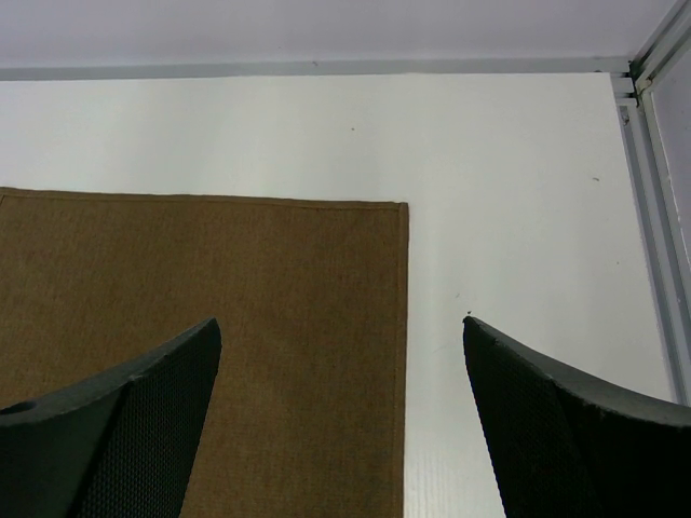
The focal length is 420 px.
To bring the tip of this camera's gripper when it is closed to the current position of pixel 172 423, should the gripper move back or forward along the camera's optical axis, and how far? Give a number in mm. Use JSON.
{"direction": "back", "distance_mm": 43}

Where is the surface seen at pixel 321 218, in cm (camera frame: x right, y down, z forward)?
(-2.3, -4.3, 43.9)

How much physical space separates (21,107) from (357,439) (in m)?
0.56

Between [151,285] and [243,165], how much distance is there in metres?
0.16

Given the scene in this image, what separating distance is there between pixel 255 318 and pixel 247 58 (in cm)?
32.0

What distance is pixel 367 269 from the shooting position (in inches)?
16.45

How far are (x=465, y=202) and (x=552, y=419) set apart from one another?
37.1cm

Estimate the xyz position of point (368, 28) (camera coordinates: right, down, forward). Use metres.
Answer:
(0.028, -0.259, 0.469)

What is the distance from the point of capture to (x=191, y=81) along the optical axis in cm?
51.1

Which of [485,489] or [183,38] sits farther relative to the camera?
[183,38]

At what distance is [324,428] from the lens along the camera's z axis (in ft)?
1.23

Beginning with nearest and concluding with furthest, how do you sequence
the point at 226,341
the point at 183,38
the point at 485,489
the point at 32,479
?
the point at 32,479
the point at 485,489
the point at 226,341
the point at 183,38

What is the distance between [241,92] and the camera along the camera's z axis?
500mm

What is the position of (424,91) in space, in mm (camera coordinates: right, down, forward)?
(93, -193, 480)

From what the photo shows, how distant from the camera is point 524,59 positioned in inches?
19.17

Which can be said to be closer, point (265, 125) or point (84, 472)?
point (84, 472)

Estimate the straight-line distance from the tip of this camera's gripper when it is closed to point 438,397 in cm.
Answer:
26.4

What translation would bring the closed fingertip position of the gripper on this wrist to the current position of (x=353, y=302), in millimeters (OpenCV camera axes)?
(12, 20, 259)

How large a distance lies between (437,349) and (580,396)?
1.051 ft

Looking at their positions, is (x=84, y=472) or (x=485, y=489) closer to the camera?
(x=84, y=472)

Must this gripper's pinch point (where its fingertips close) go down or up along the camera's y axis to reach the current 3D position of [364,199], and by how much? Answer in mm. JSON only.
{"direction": "up", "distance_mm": 85}

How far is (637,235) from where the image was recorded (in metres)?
0.41

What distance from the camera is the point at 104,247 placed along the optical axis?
449 mm

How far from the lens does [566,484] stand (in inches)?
3.08

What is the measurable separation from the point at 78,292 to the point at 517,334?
441 mm

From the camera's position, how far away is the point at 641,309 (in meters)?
0.39

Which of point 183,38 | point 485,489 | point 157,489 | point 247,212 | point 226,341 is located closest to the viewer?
point 157,489
